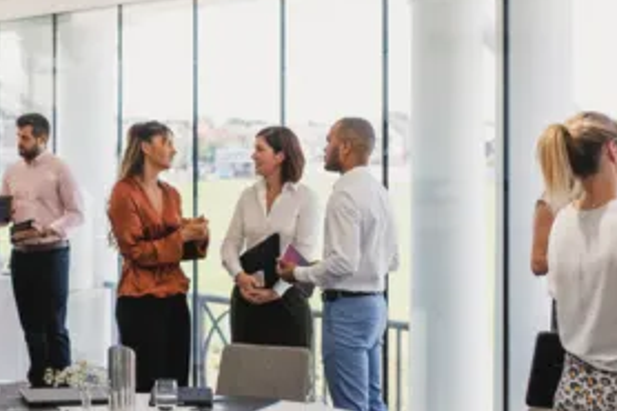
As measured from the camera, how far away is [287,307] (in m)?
6.45

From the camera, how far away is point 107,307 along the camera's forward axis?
1094 cm

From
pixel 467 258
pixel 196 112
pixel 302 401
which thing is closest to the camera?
pixel 302 401

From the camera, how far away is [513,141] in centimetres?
774

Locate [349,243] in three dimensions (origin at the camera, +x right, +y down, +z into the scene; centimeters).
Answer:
(19, 17, 629)

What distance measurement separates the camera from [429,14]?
8080mm

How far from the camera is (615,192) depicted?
12.7ft

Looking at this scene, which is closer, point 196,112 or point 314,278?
point 314,278

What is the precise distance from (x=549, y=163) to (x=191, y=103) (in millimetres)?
6422

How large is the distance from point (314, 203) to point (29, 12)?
17.0 feet

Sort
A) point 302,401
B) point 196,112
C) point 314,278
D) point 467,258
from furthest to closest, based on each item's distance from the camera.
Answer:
1. point 196,112
2. point 467,258
3. point 314,278
4. point 302,401

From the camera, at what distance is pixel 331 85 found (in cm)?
891

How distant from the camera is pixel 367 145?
6.33 meters

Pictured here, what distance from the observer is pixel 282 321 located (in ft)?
21.2

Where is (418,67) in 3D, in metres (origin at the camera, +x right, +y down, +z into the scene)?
(0.65, -0.81, 8.15)

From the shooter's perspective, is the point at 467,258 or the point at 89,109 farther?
the point at 89,109

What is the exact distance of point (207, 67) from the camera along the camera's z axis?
9923 millimetres

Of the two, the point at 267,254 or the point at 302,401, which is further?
the point at 267,254

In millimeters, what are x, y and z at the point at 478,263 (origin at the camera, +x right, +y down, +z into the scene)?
(991, 338, 8022)

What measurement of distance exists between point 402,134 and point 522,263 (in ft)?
3.84

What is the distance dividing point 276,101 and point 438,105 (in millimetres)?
1653

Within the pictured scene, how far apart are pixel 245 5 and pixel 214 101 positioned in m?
0.77

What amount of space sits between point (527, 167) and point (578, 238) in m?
3.86
